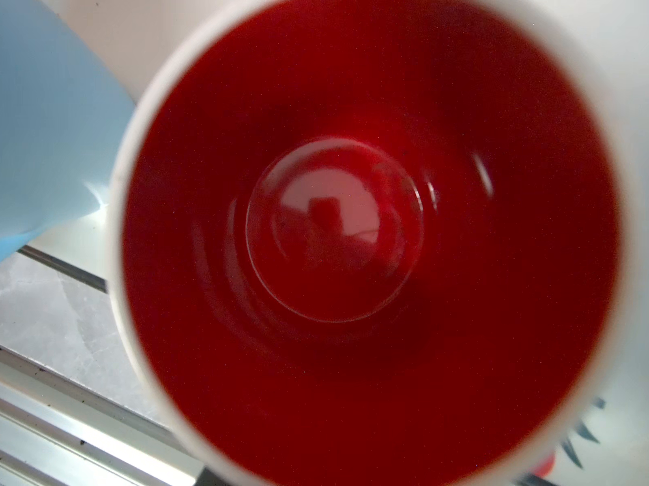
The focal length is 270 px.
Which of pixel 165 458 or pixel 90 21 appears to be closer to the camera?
pixel 90 21

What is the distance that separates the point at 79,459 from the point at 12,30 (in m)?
0.20

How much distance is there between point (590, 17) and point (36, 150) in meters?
0.20

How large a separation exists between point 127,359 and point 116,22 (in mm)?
157

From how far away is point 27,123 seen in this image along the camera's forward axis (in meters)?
0.06

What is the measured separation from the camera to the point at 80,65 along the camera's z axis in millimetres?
79

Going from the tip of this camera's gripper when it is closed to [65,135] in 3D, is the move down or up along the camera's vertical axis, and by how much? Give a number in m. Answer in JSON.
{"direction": "up", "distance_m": 0.079}

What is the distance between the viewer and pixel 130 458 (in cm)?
14.4

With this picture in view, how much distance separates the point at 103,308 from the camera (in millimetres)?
132

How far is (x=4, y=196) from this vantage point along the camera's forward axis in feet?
0.21

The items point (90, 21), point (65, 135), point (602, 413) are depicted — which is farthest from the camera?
point (602, 413)

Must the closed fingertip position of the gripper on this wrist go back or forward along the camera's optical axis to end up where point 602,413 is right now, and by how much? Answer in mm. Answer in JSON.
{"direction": "forward", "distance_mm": 39}

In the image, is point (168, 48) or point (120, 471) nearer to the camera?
point (168, 48)

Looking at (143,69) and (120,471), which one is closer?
(143,69)

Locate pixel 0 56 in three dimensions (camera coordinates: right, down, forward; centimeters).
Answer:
(-7.5, -4.1, 5.3)

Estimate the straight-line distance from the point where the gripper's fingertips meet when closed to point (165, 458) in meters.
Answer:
0.11

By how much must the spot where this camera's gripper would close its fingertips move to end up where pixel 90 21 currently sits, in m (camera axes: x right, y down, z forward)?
(-0.097, -0.146, 0.018)

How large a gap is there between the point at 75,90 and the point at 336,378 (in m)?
0.12

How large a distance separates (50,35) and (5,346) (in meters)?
0.16

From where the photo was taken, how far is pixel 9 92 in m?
0.06

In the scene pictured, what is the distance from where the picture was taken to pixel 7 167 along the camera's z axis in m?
0.06

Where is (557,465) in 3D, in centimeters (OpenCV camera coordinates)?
(9.5, 8.6, 12.9)

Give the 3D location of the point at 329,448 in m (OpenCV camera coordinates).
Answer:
(0.000, 0.037, 0.053)

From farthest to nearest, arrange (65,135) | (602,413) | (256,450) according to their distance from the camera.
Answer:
(602,413)
(65,135)
(256,450)

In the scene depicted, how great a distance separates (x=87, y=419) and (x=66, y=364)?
0.109ft

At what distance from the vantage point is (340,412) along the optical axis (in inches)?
2.49

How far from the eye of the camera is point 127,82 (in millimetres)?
116
